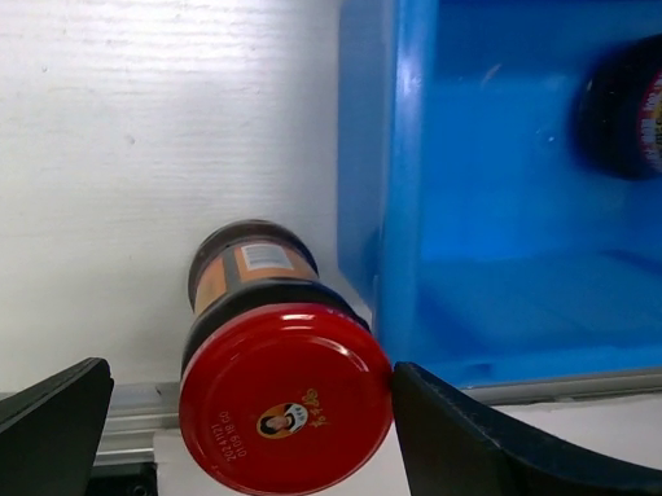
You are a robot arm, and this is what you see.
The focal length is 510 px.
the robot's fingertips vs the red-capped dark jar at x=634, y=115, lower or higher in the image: Lower.
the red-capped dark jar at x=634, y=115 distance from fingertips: 0.210 m.
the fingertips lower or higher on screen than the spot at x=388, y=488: Higher.
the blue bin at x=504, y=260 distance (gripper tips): 0.199 m.
